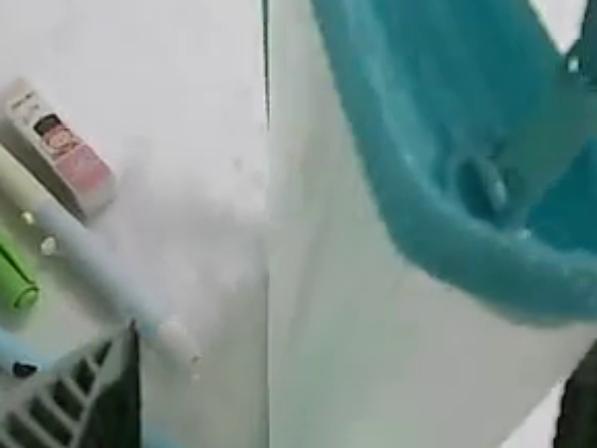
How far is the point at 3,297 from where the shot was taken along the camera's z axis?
0.290m

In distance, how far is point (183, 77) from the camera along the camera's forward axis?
1.079 feet

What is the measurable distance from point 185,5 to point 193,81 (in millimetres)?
32

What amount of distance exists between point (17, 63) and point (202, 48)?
0.218 ft

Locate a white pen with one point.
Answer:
(63, 231)

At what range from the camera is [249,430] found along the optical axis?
0.958 ft

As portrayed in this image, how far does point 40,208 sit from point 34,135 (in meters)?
0.025

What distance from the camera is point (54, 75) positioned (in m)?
0.324

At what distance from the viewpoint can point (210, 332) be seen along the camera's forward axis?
11.84 inches

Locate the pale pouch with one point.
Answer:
(394, 341)

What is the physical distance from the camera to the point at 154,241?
308 millimetres

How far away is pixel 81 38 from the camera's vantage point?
0.330 metres

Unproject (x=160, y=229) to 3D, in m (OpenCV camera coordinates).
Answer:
(-0.045, 0.002, 0.310)

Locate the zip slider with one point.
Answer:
[488,177]

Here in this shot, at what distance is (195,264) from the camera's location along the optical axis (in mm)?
307

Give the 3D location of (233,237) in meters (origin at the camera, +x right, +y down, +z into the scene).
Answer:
(-0.021, 0.005, 0.312)

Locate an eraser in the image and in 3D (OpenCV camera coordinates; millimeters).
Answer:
(52,146), at (-81, -25, 303)

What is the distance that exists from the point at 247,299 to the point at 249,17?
10.5 cm
